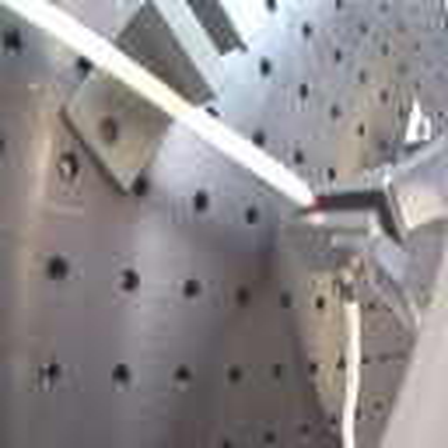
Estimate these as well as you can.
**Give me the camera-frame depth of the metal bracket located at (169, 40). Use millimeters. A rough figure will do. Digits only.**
99

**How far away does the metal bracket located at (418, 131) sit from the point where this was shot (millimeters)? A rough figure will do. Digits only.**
235

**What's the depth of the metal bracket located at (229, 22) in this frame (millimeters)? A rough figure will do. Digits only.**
108

